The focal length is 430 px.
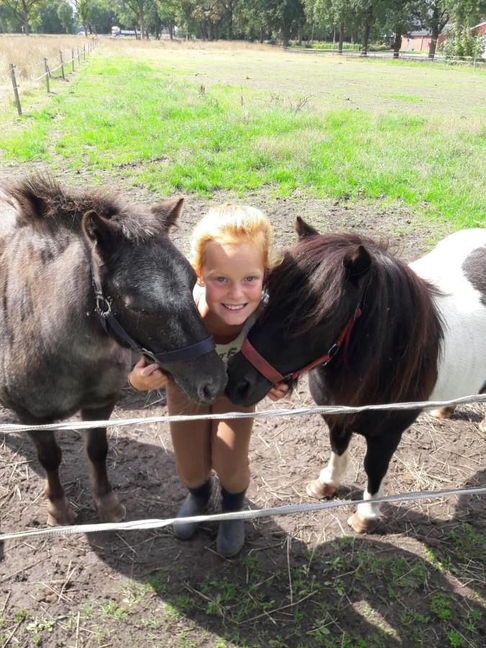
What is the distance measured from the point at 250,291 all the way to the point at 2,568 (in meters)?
2.03

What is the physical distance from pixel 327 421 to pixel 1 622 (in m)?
1.93

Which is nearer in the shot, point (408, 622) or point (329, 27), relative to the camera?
point (408, 622)

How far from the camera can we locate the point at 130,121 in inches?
450

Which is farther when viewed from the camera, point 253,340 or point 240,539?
point 240,539

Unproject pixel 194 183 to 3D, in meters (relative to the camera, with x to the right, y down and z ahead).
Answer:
(-0.84, -2.43, 7.55)

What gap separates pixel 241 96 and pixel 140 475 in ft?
48.8

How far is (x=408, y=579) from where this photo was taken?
2.33 metres

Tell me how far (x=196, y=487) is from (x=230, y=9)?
81.8 m

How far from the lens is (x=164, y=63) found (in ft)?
100

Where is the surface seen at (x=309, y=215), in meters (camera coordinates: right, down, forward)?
(1.02, -1.66, 6.66)

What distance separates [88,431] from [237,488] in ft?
3.00

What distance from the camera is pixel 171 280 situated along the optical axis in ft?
5.69

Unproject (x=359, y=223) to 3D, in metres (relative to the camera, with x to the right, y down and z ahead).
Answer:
(1.74, -1.50, 6.50)

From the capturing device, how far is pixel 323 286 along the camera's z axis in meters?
1.73

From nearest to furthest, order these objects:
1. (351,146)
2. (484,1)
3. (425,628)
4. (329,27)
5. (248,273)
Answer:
(248,273), (425,628), (351,146), (484,1), (329,27)

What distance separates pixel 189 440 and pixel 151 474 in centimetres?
87

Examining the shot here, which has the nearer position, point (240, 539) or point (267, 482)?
point (240, 539)

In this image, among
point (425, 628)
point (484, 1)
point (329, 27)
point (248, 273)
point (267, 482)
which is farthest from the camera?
point (329, 27)

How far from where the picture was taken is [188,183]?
7.55 meters

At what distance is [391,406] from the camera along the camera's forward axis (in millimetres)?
1782

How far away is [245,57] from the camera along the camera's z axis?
136 ft

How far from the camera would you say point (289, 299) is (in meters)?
1.77
